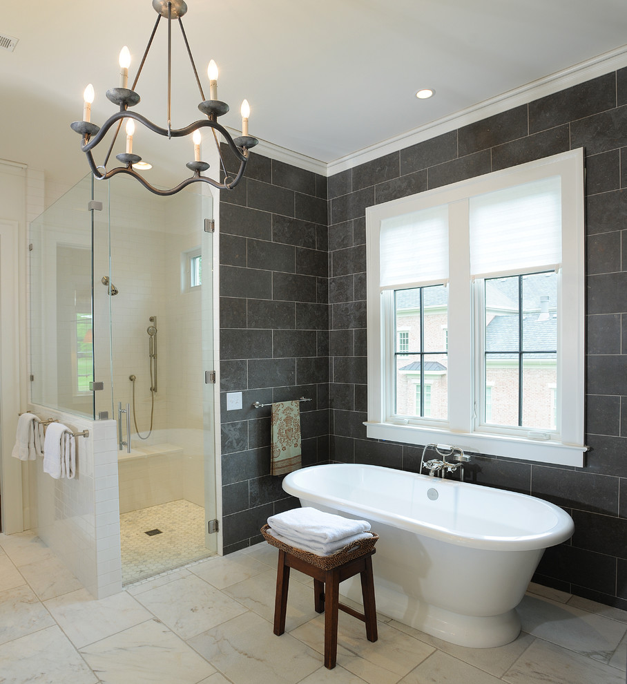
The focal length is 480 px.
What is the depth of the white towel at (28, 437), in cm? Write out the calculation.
Edge pixels: (32, 413), (23, 461)
Physical span ≈ 34.0 cm
Span in the image = √((32 - 23)² + (461 - 413)²) = 49 px
Depth = focal length × physical span / span in the image = 480 × 34.0 / 49 = 333.1 cm
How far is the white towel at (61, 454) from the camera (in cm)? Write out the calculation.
Edge pixels: (58, 422), (58, 479)
Physical span ≈ 34.3 cm
Span in the image = 479 - 422 = 57 px
Depth = focal length × physical span / span in the image = 480 × 34.3 / 57 = 288.8 cm
